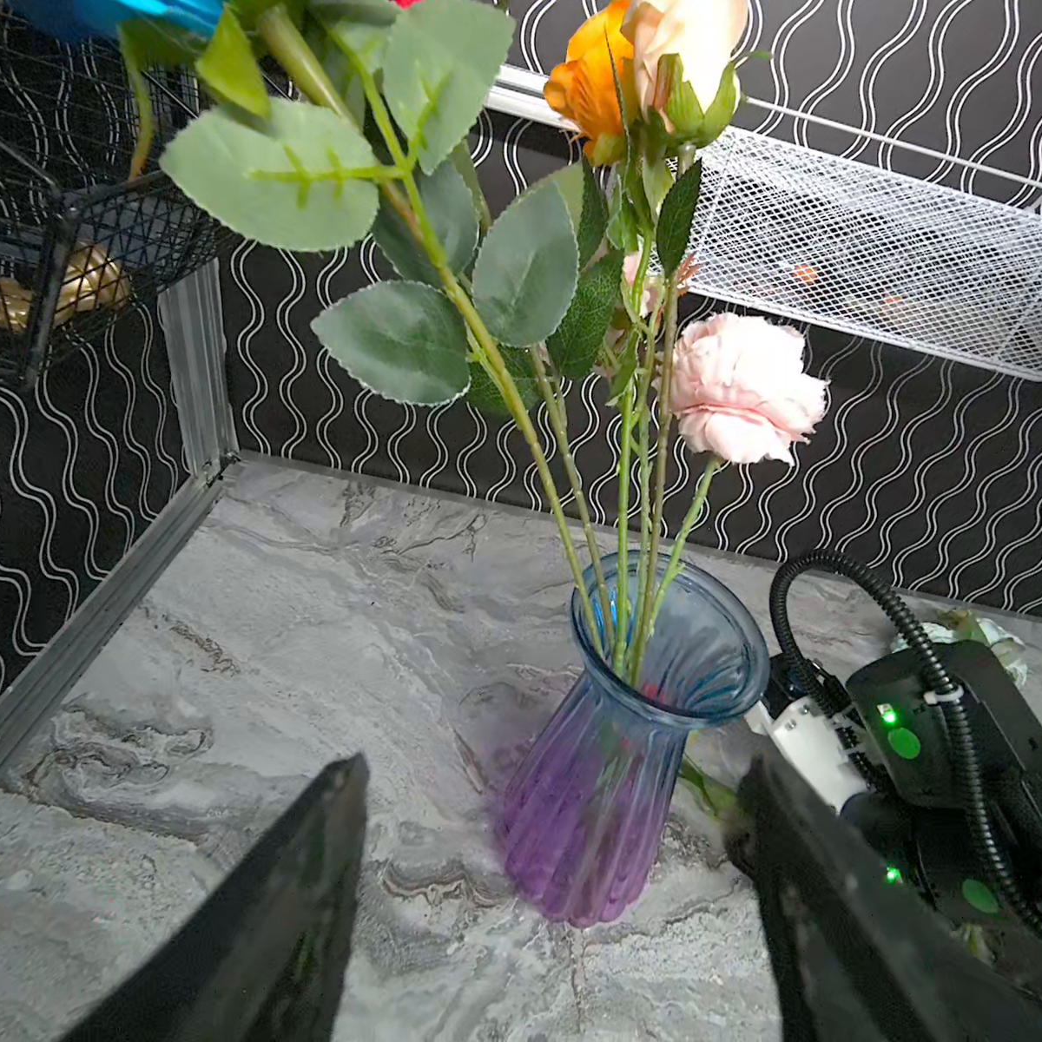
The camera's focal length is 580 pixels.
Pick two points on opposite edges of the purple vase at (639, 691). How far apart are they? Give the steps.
Physical size ≈ 22.8 cm
Edge pixels: (519, 890), (709, 576)
Size in the image = √((709 − 519)² + (890 − 576)²) = 367 px
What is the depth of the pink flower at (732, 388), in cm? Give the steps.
Physical size ≈ 7.0 cm
Edge pixels: (672, 383), (826, 397)
Size in the image = √((826 − 672)² + (397 − 383)²) = 155 px
Distance = focal length × physical size / size in the image = 580 × 7.0 / 155 = 26.2 cm
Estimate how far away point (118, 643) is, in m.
0.449
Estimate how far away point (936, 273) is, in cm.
44.0
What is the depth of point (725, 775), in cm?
48.0
